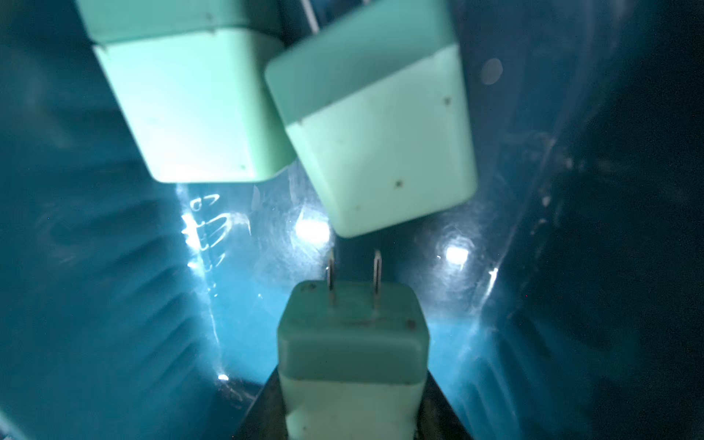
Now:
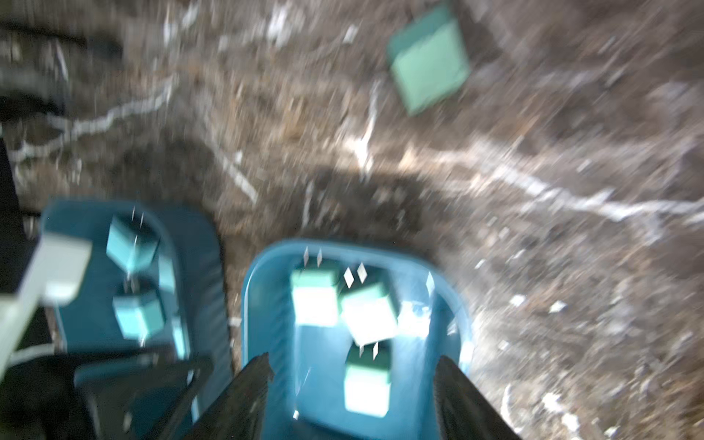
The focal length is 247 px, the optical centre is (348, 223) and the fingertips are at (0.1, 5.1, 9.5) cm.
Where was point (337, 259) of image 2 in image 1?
out of view
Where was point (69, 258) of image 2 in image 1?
out of view
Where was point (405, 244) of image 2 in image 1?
out of view
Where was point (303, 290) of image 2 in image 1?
[134, 54]
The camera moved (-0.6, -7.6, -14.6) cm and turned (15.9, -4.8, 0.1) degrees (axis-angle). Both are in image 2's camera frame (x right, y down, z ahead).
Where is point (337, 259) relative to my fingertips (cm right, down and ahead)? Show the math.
Same point in image 1: out of view, so can't triangulate
Estimated depth ≈ 22.8 cm
Right of the camera ≈ -1.0 cm
Down from the camera ≈ 3.1 cm
Offset = (right, down, depth) - fingertips = (-1.0, 3.1, 22.8) - (0.1, 5.1, 9.5) = (-1.1, -2.0, 13.3) cm
Is that point where the fingertips would close? no
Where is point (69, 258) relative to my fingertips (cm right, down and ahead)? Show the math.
Same point in image 1: out of view, so can't triangulate
Estimated depth ≈ 12.3 cm
Right of the camera ≈ -14.0 cm
Down from the camera ≈ 1.6 cm
Offset = (right, down, depth) - fingertips = (-14.0, 1.6, 12.3) - (0.1, 5.1, 9.5) = (-14.1, -3.5, 2.8) cm
Is that point where the fingertips would close? no
